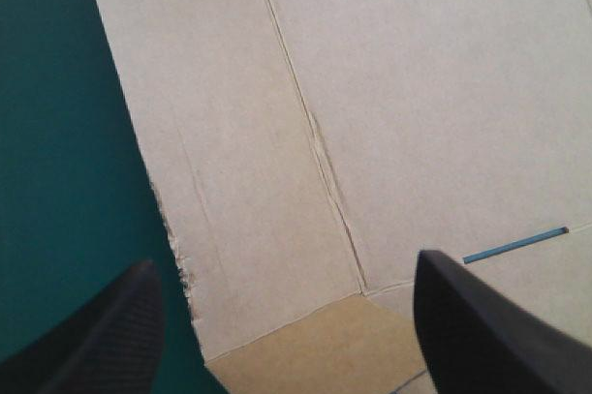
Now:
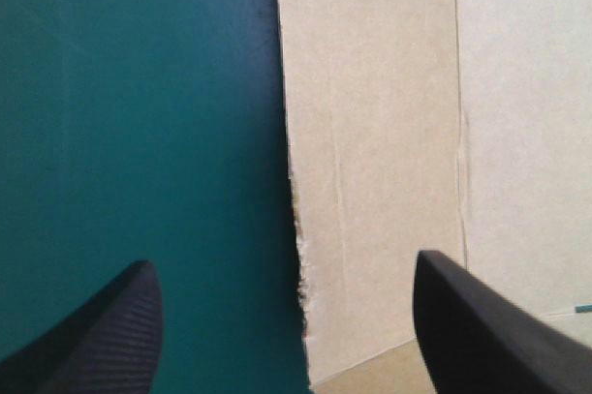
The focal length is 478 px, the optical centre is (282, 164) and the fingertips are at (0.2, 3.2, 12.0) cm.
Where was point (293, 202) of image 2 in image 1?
[158, 207]
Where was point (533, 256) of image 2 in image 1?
[408, 220]
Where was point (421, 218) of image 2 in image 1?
[291, 205]
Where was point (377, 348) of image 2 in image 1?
[271, 324]
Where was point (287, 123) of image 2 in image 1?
[138, 144]
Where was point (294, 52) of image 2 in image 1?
[134, 91]
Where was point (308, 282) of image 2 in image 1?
[186, 272]
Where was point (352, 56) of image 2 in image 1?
[189, 87]
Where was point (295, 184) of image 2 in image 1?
[156, 192]
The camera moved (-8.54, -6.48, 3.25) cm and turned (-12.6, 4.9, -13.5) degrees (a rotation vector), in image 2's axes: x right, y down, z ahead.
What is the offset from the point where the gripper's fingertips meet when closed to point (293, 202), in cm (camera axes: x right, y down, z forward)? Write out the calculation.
Same point in image 1: (158, 207)
Lens distortion: small
With the camera's turn undone = (158, 207) rotated by (12.6, -4.9, 13.5) degrees = (117, 66)
Shift in x = 117 - 293 = -176 px
Pixels from centre = 117 - 282 = -165 px
Depth = (focal length * move right - pixels from centre * move ahead) / shift = (478 * (-8.54) - (-165) * 3.25) / (-176) = (-4082.12 - (-536.25)) / (-176) = -3545.87 / (-176) = 20.1 cm
Right of the camera = (x - centre x) * depth / focal length = (293 - 282) * 20.1 / 478 = 0.5 cm
Down from the camera = (y - centre y) * depth / focal length = (202 - 164) * 20.1 / 478 = 1.6 cm
From the fingertips = (right, down, depth) - fingertips = (0.5, 1.6, 20.1) - (0.2, 3.2, 12.0) = (0.3, -1.6, 8.1) cm
Would closing now pinch that exact spot? no
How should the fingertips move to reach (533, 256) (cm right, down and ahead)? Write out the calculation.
Same point in image 1: (408, 220)
Lens distortion: small
With the camera's turn undone = (408, 220) rotated by (12.6, -4.9, 13.5) degrees = (361, 138)
Shift in x = 361 - 533 = -172 px
Pixels from centre = 361 - 282 = 79 px
Depth = (focal length * move right - pixels from centre * move ahead) / shift = (478 * (-8.54) - 79 * 3.25) / (-172) = (-4082.12 - 256.75) / (-172) = -4338.87 / (-172) = 25.2 cm
Right of the camera = (x - centre x) * depth / focal length = (533 - 282) * 25.2 / 478 = 13.2 cm
Down from the camera = (y - centre y) * depth / focal length = (256 - 164) * 25.2 / 478 = 4.9 cm
From the fingertips = (right, down, depth) - fingertips = (13.2, 4.9, 25.2) - (0.2, 3.2, 12.0) = (13.0, 1.7, 13.2) cm
Would closing now pinch that exact spot? no
